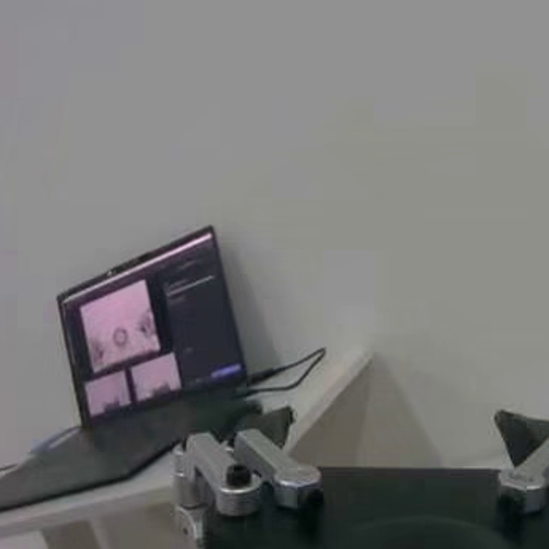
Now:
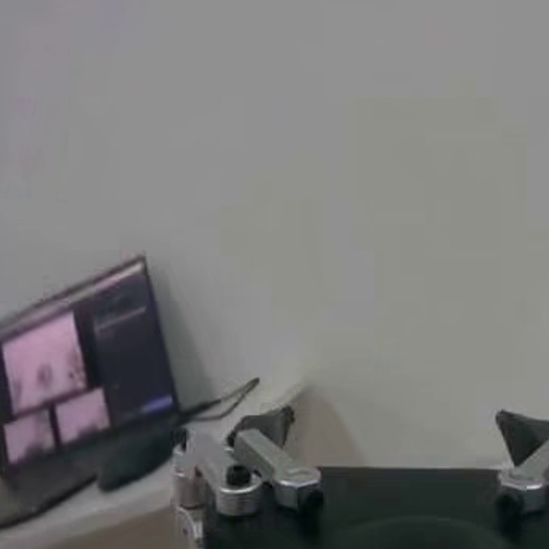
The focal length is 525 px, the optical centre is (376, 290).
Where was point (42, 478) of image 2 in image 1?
[124, 436]
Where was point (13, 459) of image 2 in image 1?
[94, 414]
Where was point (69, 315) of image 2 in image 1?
[141, 281]
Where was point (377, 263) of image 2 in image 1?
[444, 239]
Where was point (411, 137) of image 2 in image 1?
[484, 109]
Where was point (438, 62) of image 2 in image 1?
[516, 29]
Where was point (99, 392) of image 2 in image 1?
[171, 356]
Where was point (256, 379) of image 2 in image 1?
[323, 349]
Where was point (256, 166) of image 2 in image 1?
[323, 137]
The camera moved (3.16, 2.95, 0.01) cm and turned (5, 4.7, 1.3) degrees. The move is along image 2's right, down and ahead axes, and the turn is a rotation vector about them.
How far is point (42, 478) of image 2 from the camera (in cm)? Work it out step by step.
In image 1: (124, 436)
Lens distortion: small
With the camera's turn undone = (124, 436) rotated by (-5, -4.7, -1.3) degrees = (64, 501)
Parallax in y = 501 - 478 = 23 px
Pixels from centre = 501 - 290 = 211 px
Depth = (focal length × move down - pixels from centre × move ahead) / parallax = (525 × 2.95 - 211 × 0.01) / 23 = (1548.75 - 2.11) / 23 = 1546.64 / 23 = 67.2 cm
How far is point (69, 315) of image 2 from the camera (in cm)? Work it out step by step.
In image 1: (141, 281)
Lens distortion: small
With the camera's turn undone = (141, 281) rotated by (-5, -4.7, -1.3) degrees = (87, 334)
Parallax in y = 334 - 315 = 19 px
Pixels from centre = 334 - 290 = 44 px
Depth = (focal length × move down - pixels from centre × move ahead) / parallax = (525 × 2.95 - 44 × 0.01) / 19 = (1548.75 - 0.44) / 19 = 1548.31 / 19 = 81.5 cm
